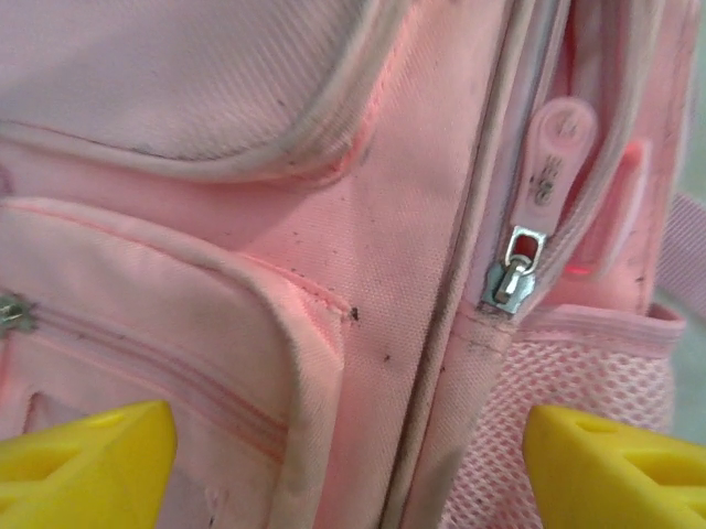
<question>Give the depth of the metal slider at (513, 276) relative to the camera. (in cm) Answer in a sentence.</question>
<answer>The metal slider at (513, 276) appears at a camera distance of 9.6 cm.</answer>
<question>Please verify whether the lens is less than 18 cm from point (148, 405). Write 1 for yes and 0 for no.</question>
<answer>1</answer>
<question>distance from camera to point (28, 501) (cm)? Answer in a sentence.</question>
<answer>Point (28, 501) lies at roughly 5.7 cm from the camera.</answer>
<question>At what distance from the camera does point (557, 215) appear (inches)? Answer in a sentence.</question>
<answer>From where the picture was taken, point (557, 215) is about 3.7 in away.</answer>
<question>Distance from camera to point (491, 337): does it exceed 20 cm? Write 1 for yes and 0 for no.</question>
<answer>0</answer>
